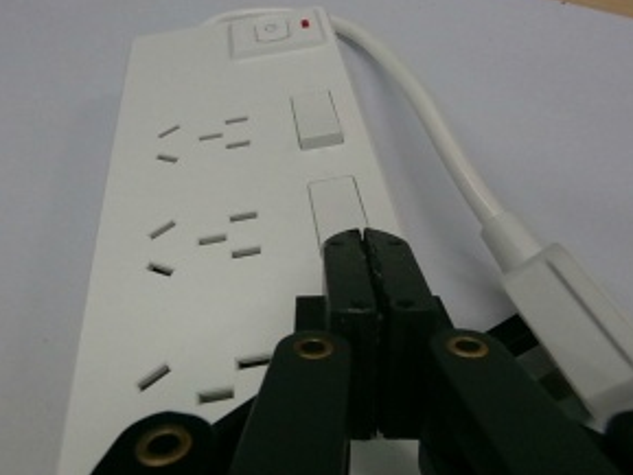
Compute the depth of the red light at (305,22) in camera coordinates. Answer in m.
0.19
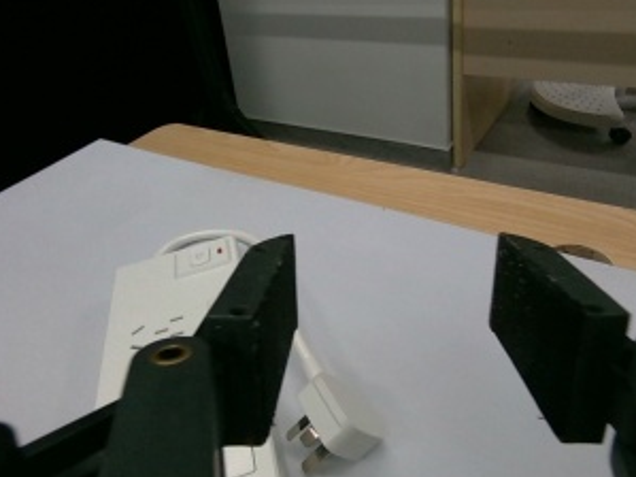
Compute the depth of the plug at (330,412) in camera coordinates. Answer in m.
0.21
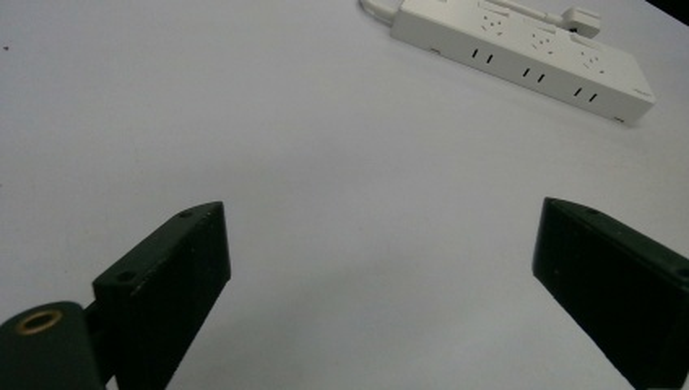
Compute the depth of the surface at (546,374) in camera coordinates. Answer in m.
0.14
